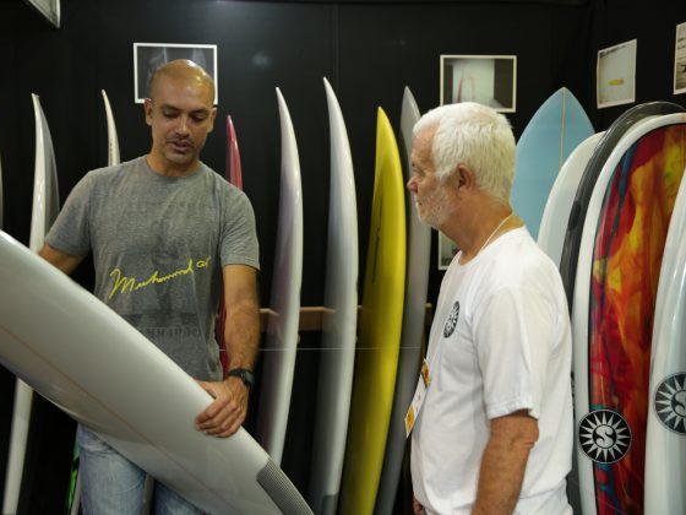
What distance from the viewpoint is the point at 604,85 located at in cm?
195

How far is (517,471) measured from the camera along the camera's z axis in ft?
2.83

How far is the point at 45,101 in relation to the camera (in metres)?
1.80

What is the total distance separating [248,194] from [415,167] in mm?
1029

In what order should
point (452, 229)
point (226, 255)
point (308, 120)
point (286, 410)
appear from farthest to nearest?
point (308, 120) > point (286, 410) > point (226, 255) > point (452, 229)

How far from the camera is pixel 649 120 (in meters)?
1.37

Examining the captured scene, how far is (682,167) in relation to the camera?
1379mm

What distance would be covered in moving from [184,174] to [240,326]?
0.33 metres

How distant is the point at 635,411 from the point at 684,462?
0.50 ft

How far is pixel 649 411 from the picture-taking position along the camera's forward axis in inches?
48.3

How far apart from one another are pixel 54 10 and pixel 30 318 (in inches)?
43.0

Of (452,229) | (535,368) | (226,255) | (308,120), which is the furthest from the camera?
(308,120)

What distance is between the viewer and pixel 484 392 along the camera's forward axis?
2.88 ft

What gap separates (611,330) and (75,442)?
125cm

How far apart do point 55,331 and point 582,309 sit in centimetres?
98

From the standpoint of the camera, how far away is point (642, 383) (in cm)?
135

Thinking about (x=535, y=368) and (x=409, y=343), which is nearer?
(x=535, y=368)

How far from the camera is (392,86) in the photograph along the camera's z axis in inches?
78.9

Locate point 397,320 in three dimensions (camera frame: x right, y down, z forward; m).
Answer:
(0.14, 0.16, 1.71)

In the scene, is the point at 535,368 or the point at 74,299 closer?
the point at 535,368

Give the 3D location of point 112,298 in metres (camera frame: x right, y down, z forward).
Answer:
(-0.44, 0.08, 1.26)

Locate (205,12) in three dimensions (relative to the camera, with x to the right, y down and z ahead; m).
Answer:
(-0.38, -0.68, 1.83)
